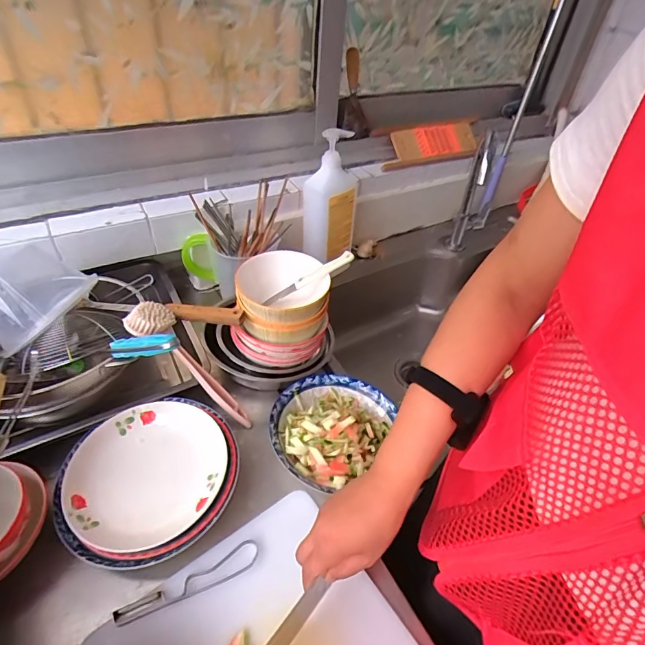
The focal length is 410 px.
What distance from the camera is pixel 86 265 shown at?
2.352 ft

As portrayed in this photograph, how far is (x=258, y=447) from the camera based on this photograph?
621mm

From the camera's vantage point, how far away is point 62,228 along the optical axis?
2.223 feet

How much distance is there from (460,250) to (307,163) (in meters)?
0.445

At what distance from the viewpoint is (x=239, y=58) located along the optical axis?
73.4 cm

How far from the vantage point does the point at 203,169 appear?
0.793m

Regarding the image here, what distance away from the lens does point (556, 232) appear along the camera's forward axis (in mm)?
324

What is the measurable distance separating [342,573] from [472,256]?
34.22 inches

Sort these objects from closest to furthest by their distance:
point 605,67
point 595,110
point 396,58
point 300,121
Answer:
1. point 595,110
2. point 300,121
3. point 396,58
4. point 605,67

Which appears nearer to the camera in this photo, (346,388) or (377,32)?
(346,388)

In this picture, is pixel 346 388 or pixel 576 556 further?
pixel 346 388

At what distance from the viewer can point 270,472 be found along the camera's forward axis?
23.27 inches

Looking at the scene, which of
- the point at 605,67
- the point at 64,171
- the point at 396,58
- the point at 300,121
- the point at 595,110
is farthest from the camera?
the point at 605,67

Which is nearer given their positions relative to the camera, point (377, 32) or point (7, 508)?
point (7, 508)

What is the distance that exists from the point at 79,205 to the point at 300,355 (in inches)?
17.98

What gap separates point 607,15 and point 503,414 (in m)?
1.234

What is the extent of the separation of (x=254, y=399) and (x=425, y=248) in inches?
23.88

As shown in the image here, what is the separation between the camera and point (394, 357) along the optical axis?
1.100 meters

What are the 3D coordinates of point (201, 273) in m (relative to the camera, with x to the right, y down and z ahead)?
(-0.238, -0.097, 0.815)

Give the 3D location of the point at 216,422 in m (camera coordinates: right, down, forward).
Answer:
(-0.149, 0.140, 0.581)

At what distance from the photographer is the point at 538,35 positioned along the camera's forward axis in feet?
3.574

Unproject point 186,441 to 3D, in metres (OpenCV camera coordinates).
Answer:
(-0.189, 0.166, 0.577)

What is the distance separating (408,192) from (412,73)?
279mm
